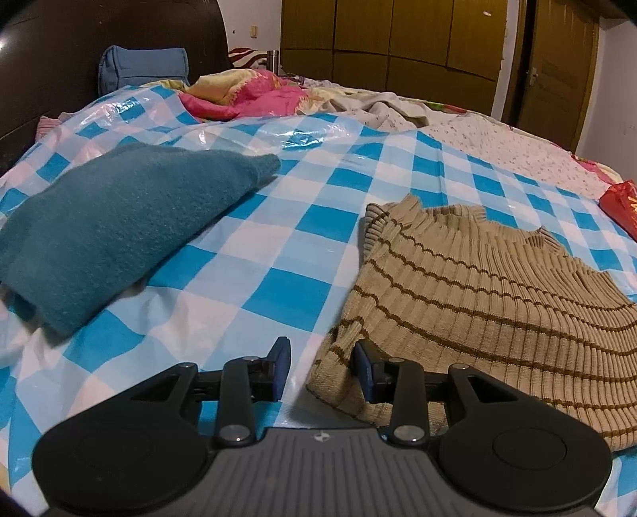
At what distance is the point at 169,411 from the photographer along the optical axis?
63mm

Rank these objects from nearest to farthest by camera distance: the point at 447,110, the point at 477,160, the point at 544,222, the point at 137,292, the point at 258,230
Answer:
the point at 137,292
the point at 258,230
the point at 544,222
the point at 477,160
the point at 447,110

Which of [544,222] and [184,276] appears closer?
[184,276]

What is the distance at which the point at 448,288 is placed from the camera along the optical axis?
0.672 ft

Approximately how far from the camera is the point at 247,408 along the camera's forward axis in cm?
7.1

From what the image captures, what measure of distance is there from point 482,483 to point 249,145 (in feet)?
1.631

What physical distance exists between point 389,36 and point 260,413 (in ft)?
7.426

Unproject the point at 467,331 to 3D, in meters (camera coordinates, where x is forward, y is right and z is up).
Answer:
(0.178, 0.097, -0.036)

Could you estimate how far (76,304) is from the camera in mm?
158

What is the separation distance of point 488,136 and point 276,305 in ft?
2.706

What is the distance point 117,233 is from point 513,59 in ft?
9.754

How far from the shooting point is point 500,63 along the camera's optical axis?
1398 millimetres

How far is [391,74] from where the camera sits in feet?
5.595

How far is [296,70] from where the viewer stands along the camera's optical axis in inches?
72.41

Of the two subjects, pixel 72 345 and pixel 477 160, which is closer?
pixel 72 345

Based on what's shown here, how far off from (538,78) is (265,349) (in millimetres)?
2854

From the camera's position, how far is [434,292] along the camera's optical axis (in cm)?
20.1

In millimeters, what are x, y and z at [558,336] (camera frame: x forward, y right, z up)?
(165, 176, -44)

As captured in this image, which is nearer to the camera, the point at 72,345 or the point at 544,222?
the point at 72,345

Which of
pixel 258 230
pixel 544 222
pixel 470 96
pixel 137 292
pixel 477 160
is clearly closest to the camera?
pixel 137 292

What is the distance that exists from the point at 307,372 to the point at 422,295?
0.309ft

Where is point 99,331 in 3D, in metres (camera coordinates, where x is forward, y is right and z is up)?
(0.167, -0.160, -0.039)

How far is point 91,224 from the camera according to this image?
177mm
